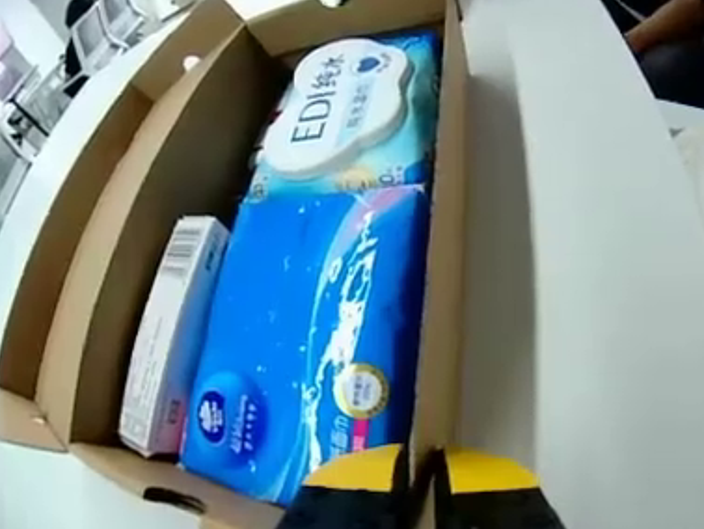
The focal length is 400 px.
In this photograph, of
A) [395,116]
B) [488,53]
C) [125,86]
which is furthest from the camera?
[125,86]

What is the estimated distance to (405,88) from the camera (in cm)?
19.1

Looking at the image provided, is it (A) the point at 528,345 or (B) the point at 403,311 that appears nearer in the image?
(B) the point at 403,311

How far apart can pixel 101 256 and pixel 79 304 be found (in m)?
0.031

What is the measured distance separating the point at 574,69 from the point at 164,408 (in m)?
0.334

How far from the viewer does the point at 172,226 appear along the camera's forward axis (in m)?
0.202

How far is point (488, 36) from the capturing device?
0.920 ft

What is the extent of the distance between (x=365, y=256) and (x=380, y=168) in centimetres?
4.9

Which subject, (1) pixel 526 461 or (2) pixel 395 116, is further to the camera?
(2) pixel 395 116

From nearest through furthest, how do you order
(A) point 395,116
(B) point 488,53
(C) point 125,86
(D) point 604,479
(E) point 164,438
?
(D) point 604,479 < (E) point 164,438 < (A) point 395,116 < (B) point 488,53 < (C) point 125,86

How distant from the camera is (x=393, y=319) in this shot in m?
0.140

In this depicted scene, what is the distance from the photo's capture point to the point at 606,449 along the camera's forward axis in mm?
131

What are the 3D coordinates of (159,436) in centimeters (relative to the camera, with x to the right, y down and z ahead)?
(-8.9, 7.5, 14.9)

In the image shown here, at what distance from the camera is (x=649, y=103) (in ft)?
0.647

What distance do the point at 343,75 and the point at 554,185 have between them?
135mm

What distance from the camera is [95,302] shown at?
0.158 meters

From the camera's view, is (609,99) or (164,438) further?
(609,99)

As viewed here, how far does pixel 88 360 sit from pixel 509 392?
0.197m

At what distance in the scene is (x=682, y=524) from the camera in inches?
3.83

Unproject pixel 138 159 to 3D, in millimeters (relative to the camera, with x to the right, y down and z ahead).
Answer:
(-148, -71, 233)

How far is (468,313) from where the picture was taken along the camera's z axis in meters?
0.185

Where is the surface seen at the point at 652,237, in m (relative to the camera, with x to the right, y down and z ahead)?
(0.157, -0.016, 0.162)

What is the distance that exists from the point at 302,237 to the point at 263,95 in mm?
161
